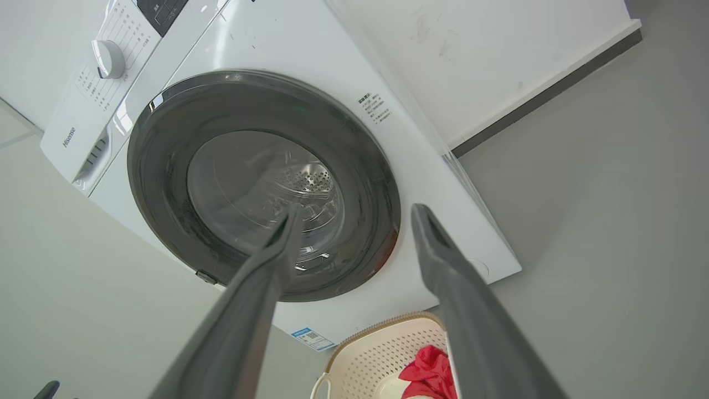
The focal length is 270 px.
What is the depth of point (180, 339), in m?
1.165
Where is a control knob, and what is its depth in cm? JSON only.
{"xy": [108, 57], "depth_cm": 38.4}
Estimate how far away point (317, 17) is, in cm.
34.6
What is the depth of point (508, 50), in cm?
85.2
